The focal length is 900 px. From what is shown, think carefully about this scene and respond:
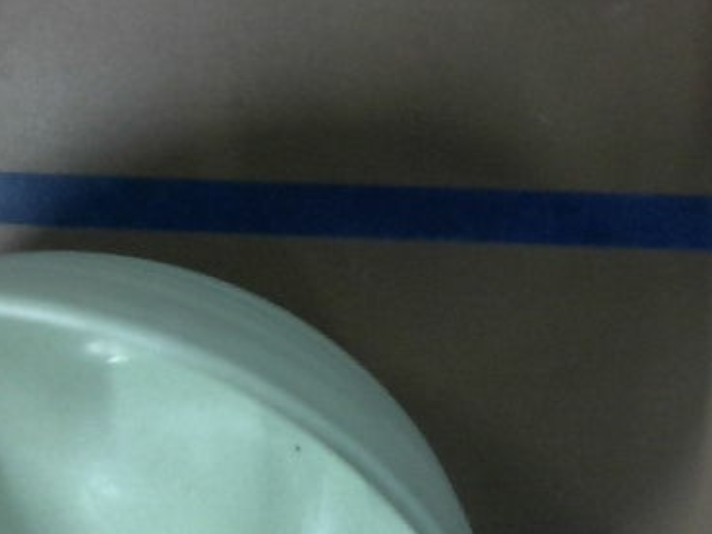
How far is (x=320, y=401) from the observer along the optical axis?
0.12 m

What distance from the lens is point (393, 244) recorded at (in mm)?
159

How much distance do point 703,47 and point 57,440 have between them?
0.14 metres

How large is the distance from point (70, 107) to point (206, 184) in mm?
26

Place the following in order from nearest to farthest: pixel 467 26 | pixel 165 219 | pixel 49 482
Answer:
pixel 467 26 → pixel 165 219 → pixel 49 482

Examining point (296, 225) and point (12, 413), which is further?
point (12, 413)

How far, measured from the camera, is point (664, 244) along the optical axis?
0.496 feet

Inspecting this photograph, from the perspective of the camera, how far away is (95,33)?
15.3 cm

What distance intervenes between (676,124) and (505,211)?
32mm

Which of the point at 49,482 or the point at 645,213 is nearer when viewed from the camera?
the point at 645,213

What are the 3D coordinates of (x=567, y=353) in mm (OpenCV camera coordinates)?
(39, 16, 162)

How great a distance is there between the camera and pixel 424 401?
0.17 metres

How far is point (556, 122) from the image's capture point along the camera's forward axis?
14.6cm

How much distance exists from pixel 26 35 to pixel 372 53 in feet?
0.19

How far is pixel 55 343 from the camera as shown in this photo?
17.1 centimetres

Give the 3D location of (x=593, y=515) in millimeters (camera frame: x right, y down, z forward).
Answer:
(47, 49, 175)

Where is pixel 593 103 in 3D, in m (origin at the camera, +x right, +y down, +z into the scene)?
(0.039, -0.027, 0.144)

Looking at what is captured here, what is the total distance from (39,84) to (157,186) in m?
0.03

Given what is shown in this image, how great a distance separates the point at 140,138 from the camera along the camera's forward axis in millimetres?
159

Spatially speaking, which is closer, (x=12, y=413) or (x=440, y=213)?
(x=440, y=213)

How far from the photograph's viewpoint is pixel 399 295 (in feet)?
0.53

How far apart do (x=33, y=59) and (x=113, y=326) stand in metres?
0.06

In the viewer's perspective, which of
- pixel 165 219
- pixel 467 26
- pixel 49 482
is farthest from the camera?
pixel 49 482
